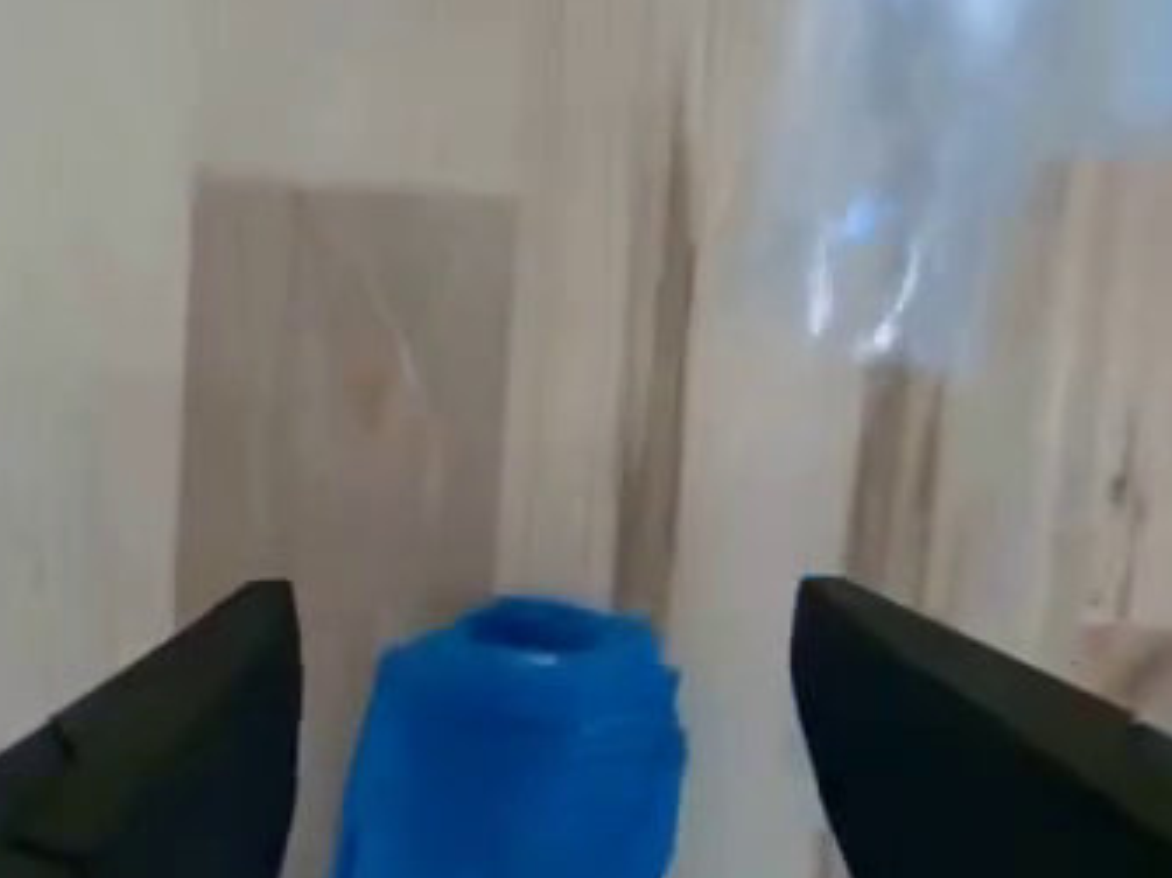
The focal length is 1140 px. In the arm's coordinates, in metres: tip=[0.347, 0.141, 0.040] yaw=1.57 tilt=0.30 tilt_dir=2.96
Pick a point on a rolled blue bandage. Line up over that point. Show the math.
Rolled blue bandage: at (505, 841)
Where the gripper would land: (509, 556)
Offset right in the picture ≈ -0.003 m
Offset up in the picture ≈ -0.030 m
Picture right, in the arm's axes = (cos(yaw), sin(yaw)) = (cos(1.57), sin(1.57)) = (0.001, 1.000)
Picture up, in the arm's axes = (-sin(yaw), cos(yaw)) = (-1.000, 0.001)
Move = offset right * picture right + offset up * picture up = -0.003 * (0.001, 1.000) + (-0.030) * (-1.000, 0.001) = (0.030, -0.003) m
Target = tip + move = (0.347, 0.141) + (0.030, -0.003) = (0.377, 0.138) m
Length of the move = sqrt(0.030^2 + (-0.003)^2) = 0.030 m
Already lined up (within 0.02 m)? 0.030 >= 0.02, so no
